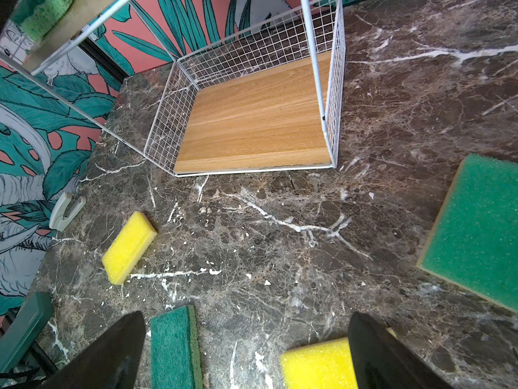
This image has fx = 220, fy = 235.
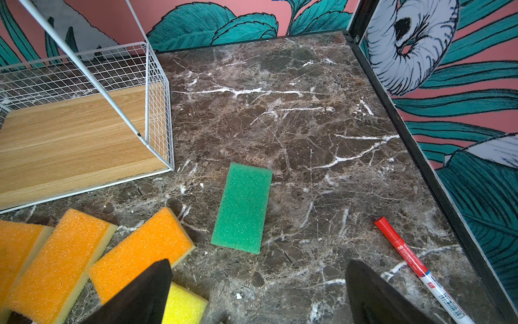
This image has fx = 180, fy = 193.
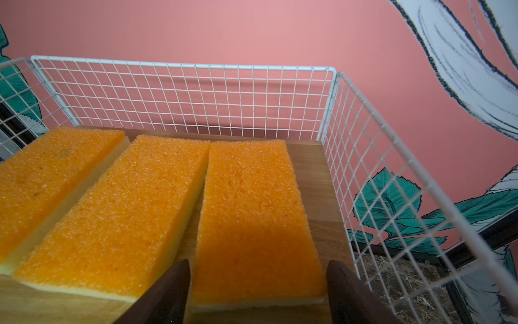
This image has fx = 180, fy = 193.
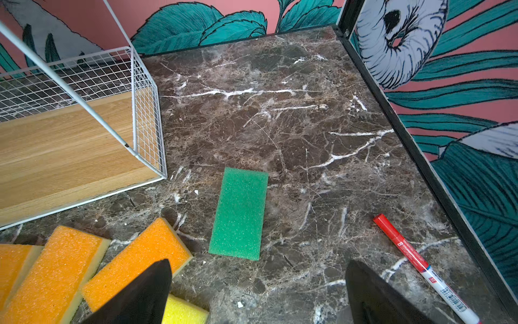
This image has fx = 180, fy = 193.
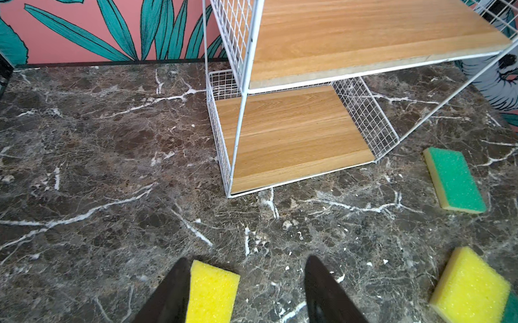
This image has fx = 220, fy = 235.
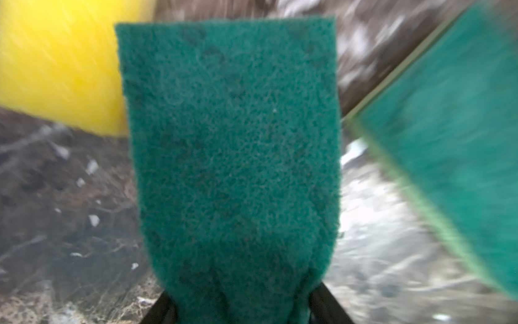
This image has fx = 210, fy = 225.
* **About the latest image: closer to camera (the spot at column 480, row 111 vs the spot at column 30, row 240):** The spot at column 480, row 111
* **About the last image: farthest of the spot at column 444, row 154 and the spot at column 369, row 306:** The spot at column 369, row 306
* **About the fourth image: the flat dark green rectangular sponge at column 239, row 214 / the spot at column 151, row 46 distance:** 17.3 inches
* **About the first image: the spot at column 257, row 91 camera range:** 15.7 inches
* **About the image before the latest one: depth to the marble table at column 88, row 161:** 14.6 inches
